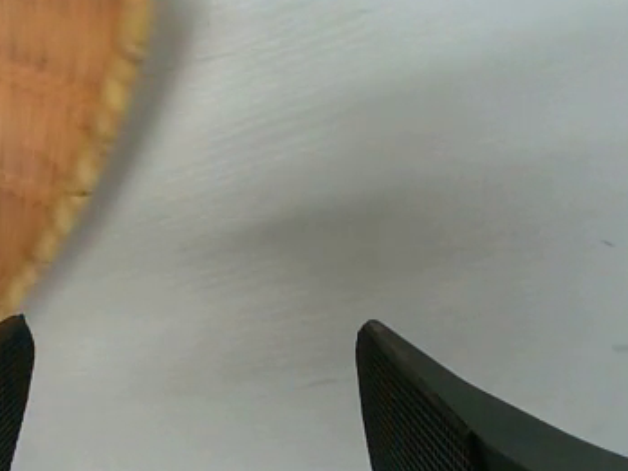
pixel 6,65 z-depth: 221 millimetres
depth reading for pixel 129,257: 262 millimetres
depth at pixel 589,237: 255 millimetres
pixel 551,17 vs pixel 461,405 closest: pixel 461,405
